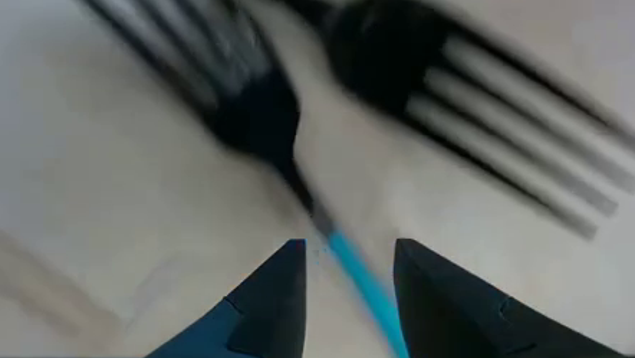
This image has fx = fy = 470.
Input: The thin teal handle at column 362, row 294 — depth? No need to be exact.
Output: about 14 centimeters
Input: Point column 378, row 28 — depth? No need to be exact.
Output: about 10 centimeters
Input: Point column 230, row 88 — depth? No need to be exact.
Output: about 10 centimeters
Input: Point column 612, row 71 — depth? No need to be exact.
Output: about 11 centimeters
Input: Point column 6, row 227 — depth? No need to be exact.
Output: about 11 centimeters
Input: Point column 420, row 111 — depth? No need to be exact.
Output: about 11 centimeters
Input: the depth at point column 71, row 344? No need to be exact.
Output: about 13 centimeters
